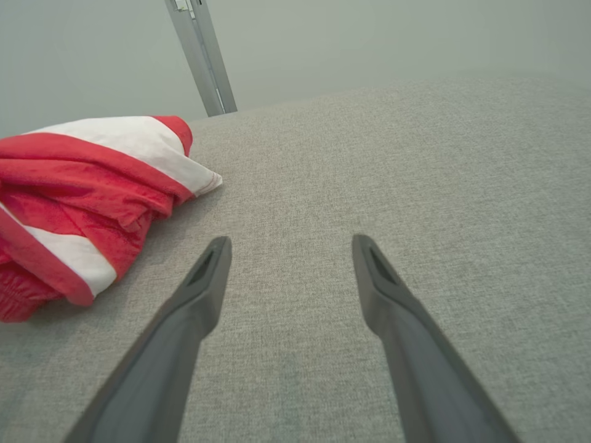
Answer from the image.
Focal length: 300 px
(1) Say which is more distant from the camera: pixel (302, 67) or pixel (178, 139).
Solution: pixel (302, 67)
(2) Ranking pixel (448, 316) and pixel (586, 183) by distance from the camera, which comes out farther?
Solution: pixel (586, 183)
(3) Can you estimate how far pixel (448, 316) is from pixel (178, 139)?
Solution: 20.1 centimetres
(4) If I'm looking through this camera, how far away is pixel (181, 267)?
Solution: 19.5 centimetres
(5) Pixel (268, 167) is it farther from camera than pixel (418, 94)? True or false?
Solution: false
